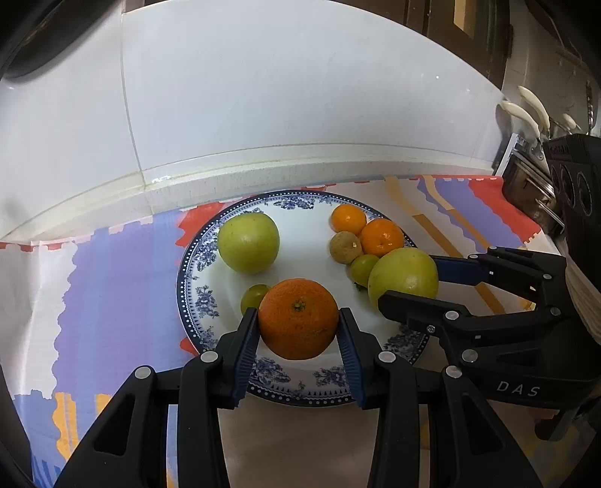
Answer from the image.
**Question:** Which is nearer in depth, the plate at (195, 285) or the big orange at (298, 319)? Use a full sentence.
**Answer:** In this photo, of the plate at (195, 285) and the big orange at (298, 319), the one closer to the camera is the big orange.

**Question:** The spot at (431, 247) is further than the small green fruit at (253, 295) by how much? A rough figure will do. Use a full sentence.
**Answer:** How much farther the spot at (431, 247) is than the small green fruit at (253, 295) from the camera: 8 cm.

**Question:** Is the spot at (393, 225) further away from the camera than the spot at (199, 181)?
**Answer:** no

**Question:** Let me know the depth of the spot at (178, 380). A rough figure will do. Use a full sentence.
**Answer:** Measured from the camera, the spot at (178, 380) is 6 cm away.

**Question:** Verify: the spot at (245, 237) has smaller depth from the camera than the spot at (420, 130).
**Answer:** yes

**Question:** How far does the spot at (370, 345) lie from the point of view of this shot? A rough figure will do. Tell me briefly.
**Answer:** The depth at the spot at (370, 345) is 8 cm.

